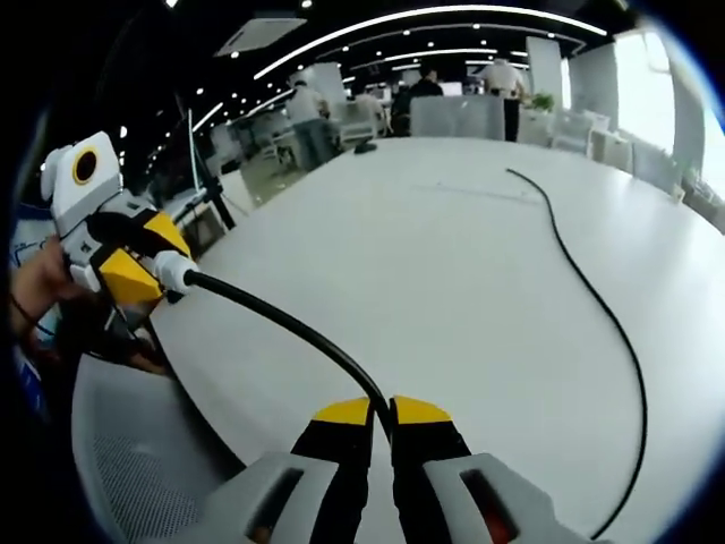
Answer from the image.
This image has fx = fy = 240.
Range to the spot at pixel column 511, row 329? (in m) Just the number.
0.218
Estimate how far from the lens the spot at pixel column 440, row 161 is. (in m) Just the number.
0.641
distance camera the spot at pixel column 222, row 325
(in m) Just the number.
0.314
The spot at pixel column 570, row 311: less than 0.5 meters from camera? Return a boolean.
True
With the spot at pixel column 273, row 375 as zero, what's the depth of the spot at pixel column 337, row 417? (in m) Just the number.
-0.158
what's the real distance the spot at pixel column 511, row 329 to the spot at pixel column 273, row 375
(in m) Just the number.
0.264
